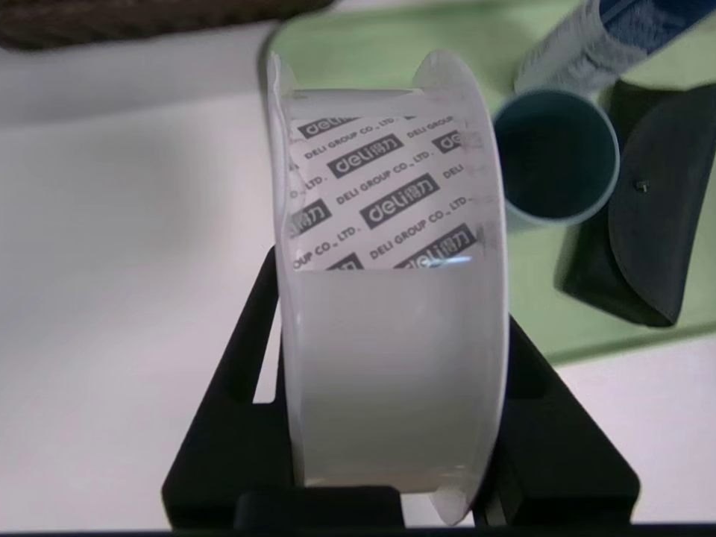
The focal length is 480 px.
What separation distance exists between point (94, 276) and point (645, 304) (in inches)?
14.54

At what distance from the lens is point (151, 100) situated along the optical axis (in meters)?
0.33

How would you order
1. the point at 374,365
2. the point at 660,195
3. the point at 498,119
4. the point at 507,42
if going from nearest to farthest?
1. the point at 374,365
2. the point at 498,119
3. the point at 660,195
4. the point at 507,42

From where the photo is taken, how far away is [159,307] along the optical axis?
1.042ft

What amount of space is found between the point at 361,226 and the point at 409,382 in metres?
0.03

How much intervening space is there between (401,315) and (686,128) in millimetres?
354

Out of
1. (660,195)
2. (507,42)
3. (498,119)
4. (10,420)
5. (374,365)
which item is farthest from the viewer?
(507,42)

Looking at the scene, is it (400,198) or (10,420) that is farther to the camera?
(10,420)

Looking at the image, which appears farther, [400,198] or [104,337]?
[104,337]

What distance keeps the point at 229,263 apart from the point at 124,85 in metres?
0.14

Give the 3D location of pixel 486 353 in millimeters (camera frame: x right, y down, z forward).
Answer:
(20, 14, 78)

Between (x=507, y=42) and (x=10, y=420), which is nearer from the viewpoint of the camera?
(x=10, y=420)

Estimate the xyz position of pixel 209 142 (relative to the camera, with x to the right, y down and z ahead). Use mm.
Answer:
(-104, -88, 330)

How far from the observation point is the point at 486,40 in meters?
0.36

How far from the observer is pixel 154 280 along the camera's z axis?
318 mm

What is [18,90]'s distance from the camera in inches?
12.32

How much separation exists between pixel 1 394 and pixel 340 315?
1.082 feet

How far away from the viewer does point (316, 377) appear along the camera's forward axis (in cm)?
7.6

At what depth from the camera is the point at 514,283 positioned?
0.35 metres

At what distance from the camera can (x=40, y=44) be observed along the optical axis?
0.30 meters

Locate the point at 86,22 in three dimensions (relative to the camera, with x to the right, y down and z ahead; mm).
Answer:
(-154, -139, 262)

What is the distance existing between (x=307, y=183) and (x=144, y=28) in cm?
29.2

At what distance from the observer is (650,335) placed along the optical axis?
0.37 meters
